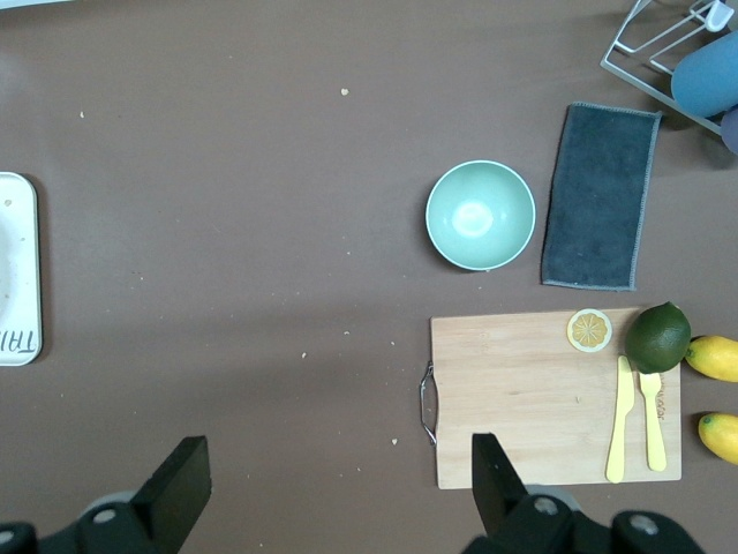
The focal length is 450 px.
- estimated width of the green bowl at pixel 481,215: 13.3 centimetres.
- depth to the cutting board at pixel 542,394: 59.4 centimetres.
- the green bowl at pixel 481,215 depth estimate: 58.3 centimetres.
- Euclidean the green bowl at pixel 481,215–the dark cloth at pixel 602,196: 16.2 centimetres.
